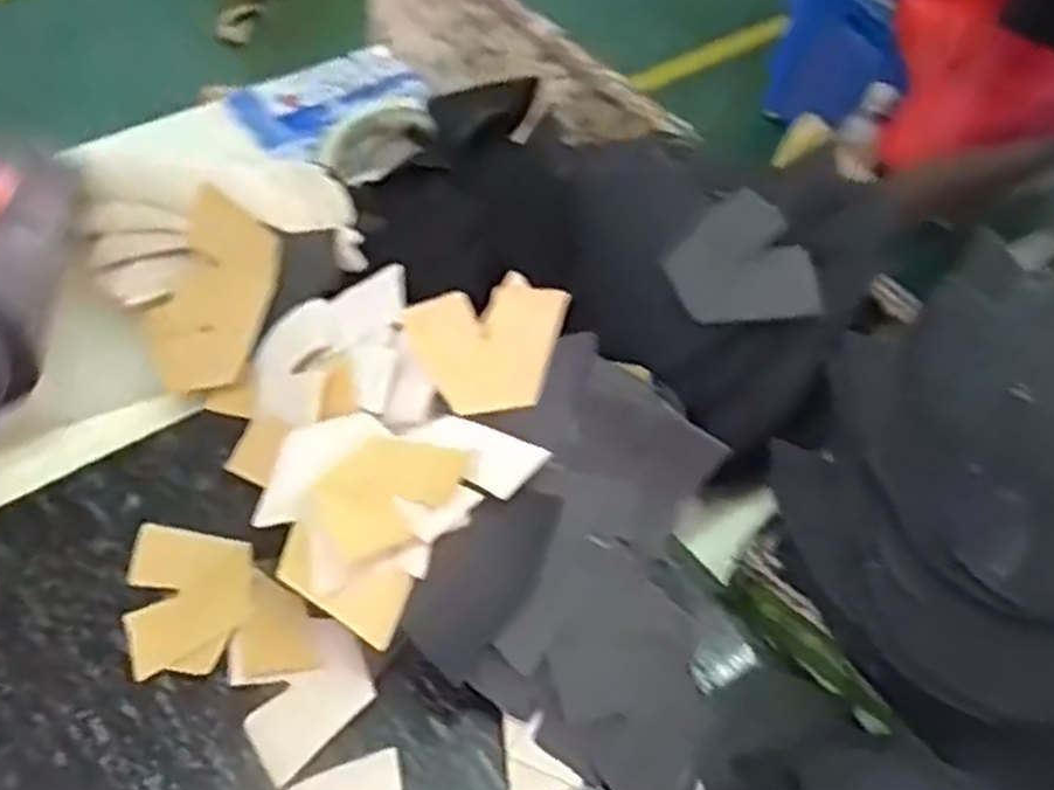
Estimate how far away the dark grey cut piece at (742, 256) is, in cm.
45.1
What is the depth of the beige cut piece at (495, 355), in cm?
46.3
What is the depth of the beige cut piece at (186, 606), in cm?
44.0
